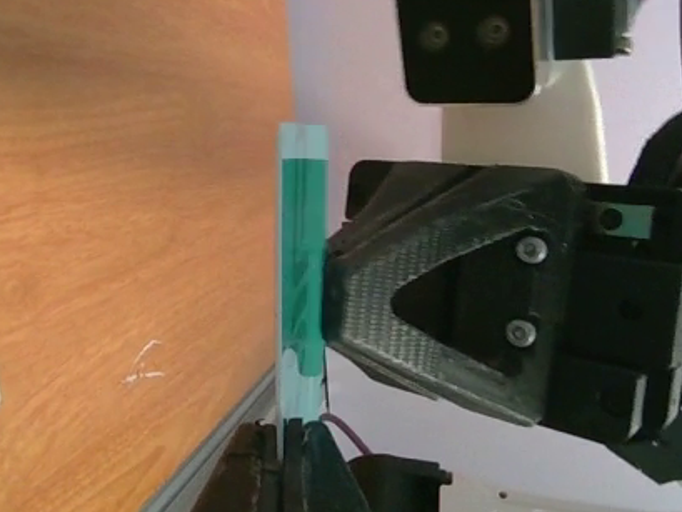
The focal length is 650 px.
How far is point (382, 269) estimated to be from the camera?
13.3 cm

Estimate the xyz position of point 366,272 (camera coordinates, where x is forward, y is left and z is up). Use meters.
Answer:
(0.130, -0.005, -0.003)

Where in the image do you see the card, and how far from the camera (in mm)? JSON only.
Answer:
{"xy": [302, 250], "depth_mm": 110}

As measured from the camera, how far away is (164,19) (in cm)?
40.1

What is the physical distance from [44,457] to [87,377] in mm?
45

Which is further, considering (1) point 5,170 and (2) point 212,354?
(2) point 212,354

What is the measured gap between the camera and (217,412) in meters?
0.475

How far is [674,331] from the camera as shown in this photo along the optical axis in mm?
172

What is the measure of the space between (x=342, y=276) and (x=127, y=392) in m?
0.262

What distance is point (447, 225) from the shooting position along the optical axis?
0.146 m

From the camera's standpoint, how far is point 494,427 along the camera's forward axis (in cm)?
78.0

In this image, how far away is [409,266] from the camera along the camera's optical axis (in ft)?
0.456

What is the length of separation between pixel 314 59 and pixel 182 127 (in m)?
0.334

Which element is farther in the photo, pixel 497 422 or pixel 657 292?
pixel 497 422

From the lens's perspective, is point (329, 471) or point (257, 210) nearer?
point (329, 471)

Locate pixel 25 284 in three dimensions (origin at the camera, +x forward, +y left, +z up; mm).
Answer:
(267, 135, -12)

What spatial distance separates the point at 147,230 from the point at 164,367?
0.085 metres

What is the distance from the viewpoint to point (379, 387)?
0.796m
